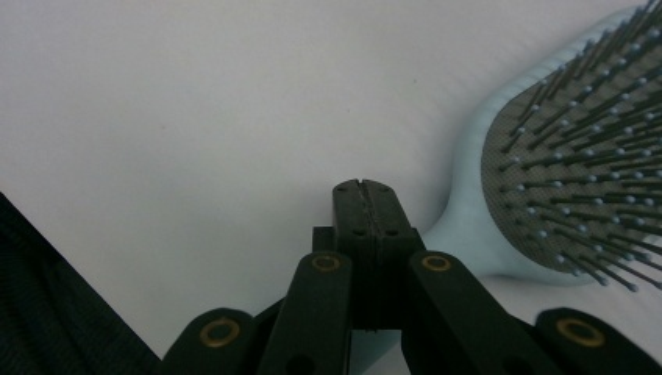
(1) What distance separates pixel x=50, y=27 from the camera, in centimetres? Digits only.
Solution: 12.6
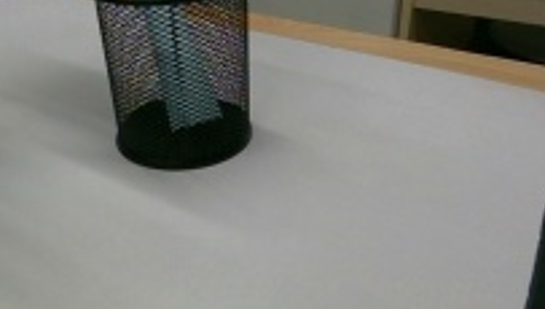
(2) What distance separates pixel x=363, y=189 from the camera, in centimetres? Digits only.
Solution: 30.8
